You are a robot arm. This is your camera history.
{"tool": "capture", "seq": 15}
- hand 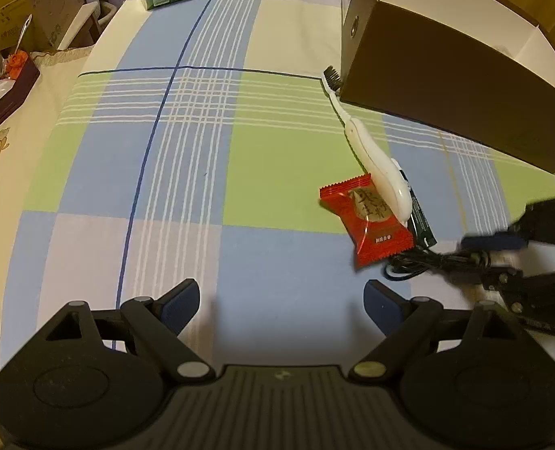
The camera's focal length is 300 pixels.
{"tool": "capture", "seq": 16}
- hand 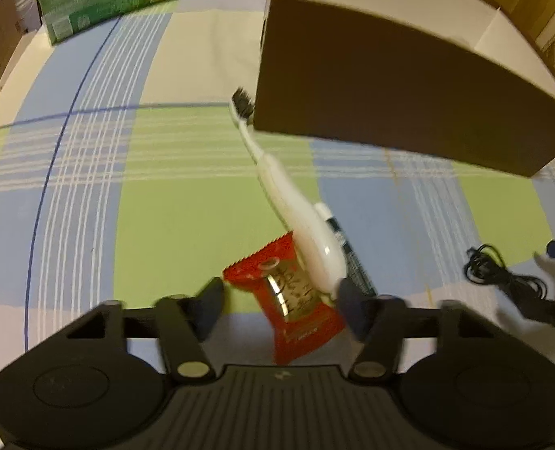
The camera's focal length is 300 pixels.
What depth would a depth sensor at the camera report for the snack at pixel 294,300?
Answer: 15.3 cm
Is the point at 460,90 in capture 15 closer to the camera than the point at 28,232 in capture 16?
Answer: no
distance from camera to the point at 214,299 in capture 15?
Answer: 20.1 cm
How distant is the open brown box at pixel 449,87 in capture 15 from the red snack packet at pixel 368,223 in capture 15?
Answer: 16.3 cm
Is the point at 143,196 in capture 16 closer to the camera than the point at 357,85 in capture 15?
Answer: yes
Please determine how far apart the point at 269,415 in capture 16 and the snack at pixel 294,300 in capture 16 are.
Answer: 10.5 cm
